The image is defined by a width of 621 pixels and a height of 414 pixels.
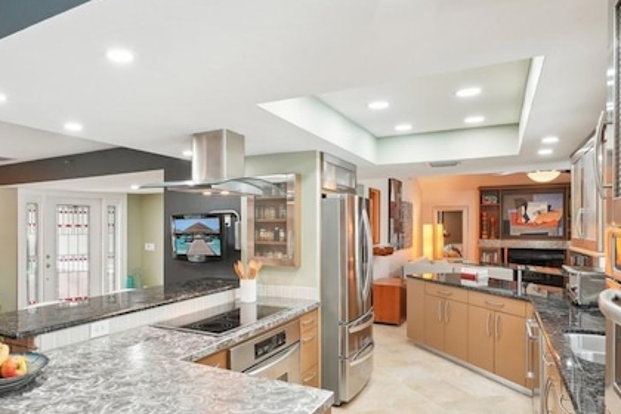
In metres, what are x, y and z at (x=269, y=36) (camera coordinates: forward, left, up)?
(1.49, 0.15, 0.60)

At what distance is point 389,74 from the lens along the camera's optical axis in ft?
6.40

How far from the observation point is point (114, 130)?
2.75 meters

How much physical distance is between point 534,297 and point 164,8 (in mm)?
3918

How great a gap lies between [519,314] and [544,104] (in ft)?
7.38

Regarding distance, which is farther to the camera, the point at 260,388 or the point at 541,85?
the point at 541,85

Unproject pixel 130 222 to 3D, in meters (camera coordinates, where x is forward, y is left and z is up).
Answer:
(6.96, 3.21, -0.28)

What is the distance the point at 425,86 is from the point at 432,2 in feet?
5.67

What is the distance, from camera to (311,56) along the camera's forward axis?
67.3 inches

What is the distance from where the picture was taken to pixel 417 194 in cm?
892

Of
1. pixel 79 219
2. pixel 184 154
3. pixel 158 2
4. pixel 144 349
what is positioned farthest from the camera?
pixel 79 219

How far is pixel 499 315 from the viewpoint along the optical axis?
14.0ft

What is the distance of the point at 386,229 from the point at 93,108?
17.8ft

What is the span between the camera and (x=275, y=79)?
1.93 meters

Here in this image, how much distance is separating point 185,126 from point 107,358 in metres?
1.53

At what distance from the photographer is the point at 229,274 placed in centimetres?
401

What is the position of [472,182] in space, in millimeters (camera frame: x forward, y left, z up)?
(8956, -3187, 467)

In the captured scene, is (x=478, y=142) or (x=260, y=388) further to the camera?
(x=478, y=142)

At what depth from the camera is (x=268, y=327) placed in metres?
2.79

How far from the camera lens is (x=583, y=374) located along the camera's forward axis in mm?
2001

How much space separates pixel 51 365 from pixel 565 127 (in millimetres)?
3477

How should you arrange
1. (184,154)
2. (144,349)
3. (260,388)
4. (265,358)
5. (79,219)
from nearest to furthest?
1. (260,388)
2. (144,349)
3. (265,358)
4. (184,154)
5. (79,219)
